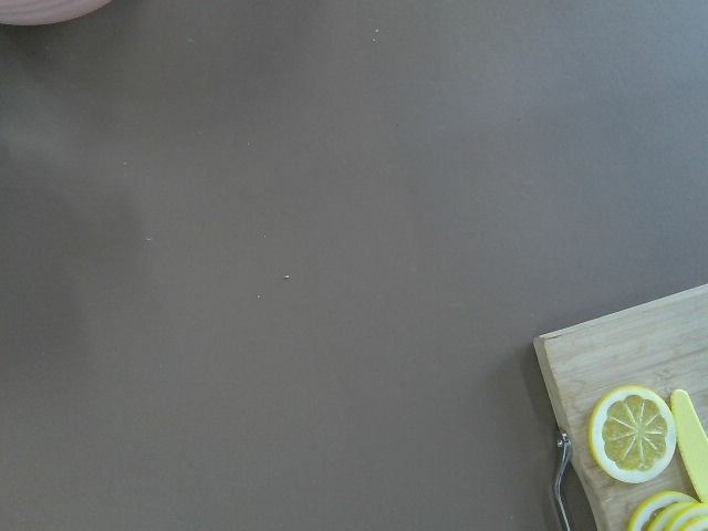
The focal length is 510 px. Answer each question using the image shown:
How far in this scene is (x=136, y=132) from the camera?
0.33 m

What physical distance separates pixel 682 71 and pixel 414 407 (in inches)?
12.54

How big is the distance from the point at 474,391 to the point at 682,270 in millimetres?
173

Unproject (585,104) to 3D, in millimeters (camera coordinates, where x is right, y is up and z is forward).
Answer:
(166, 118, 370)

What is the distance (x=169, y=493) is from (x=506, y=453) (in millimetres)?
209

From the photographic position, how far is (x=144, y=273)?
0.32 meters

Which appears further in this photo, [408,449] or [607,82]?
[607,82]

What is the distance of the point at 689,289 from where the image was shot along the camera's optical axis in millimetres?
342

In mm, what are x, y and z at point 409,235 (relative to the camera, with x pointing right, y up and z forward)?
(37, 22, 343)

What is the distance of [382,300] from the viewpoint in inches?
13.17

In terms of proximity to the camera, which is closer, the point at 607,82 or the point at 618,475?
the point at 618,475

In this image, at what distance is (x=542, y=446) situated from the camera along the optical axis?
33.2 cm

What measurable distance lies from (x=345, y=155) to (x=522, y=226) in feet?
0.43

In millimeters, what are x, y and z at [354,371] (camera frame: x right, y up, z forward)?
(0, -65, 326)

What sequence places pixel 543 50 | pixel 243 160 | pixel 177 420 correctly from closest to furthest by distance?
pixel 177 420
pixel 243 160
pixel 543 50

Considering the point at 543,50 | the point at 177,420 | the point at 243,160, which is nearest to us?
the point at 177,420

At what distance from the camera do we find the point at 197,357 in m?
0.32

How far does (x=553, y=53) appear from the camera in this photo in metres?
0.37

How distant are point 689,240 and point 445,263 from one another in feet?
0.59

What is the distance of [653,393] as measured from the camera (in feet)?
1.06

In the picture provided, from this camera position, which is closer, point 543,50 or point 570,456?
point 570,456

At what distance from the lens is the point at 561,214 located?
1.168 feet

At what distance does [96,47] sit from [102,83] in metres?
0.03
